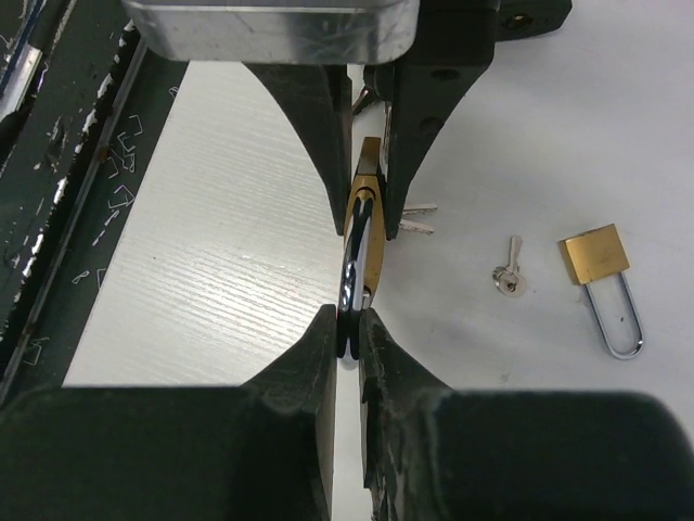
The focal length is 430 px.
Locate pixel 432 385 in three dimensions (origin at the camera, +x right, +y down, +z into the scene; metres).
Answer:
(0.016, 0.024, 0.084)

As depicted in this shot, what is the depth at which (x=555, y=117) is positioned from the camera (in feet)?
0.809

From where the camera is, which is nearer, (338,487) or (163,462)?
(163,462)

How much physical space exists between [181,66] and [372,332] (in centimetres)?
24.8

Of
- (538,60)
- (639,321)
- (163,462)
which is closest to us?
(163,462)

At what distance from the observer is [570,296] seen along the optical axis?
9.27 inches

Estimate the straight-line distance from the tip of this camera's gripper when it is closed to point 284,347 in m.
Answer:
0.101

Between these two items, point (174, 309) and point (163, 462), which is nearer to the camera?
point (163, 462)

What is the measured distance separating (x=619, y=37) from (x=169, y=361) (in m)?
0.326

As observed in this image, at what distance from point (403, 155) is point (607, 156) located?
0.159 metres

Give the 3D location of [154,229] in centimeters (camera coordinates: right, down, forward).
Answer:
(-11.6, -2.1, 25.1)

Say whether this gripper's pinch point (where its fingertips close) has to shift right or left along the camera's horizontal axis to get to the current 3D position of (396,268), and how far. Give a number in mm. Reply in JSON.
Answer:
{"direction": "right", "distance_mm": 26}

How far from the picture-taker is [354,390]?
0.235 m

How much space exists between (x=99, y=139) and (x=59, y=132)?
0.071 feet

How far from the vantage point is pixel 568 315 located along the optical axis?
0.234 meters

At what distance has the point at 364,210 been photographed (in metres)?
0.161

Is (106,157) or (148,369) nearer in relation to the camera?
(148,369)

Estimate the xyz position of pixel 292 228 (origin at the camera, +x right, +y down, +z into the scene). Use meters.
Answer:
(-0.034, -0.021, 0.247)

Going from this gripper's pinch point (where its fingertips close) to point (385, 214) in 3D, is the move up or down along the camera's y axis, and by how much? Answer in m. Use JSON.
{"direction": "up", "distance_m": 0.041}

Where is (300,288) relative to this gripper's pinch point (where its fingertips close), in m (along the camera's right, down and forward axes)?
(-0.028, -0.006, 0.094)

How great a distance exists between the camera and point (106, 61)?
0.863 feet

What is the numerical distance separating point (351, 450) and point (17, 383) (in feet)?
0.695

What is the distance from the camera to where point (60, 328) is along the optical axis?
26.4 centimetres

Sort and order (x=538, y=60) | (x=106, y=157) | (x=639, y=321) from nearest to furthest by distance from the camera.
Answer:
(x=639, y=321), (x=538, y=60), (x=106, y=157)

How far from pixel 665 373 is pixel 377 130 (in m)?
0.210

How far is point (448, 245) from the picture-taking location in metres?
0.242

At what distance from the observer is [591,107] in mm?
246
